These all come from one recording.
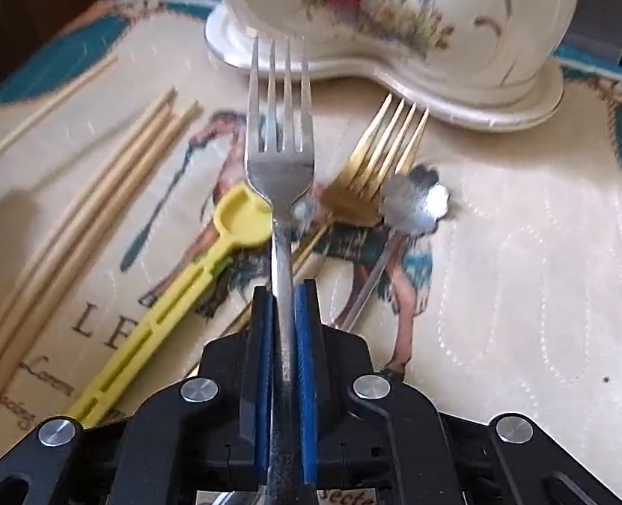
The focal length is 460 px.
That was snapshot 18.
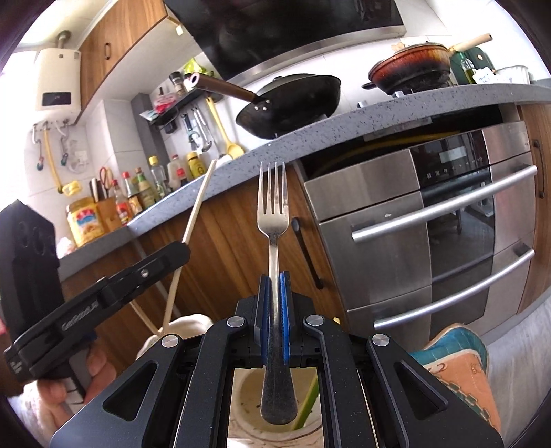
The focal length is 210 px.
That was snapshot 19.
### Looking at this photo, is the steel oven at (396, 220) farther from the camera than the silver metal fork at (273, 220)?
Yes.

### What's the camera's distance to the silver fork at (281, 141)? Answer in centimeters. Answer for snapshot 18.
Approx. 15.0 cm.

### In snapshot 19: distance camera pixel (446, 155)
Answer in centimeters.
Approx. 27.1 cm.

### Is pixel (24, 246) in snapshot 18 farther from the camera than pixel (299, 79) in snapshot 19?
No.

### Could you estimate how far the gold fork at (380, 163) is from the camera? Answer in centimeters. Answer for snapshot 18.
Approx. 18.7 cm.

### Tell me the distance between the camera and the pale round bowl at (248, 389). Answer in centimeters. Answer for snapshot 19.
Approx. 11.8 cm.

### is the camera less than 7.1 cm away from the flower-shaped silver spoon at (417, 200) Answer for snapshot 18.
No.

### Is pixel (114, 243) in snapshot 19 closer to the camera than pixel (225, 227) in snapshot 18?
No.

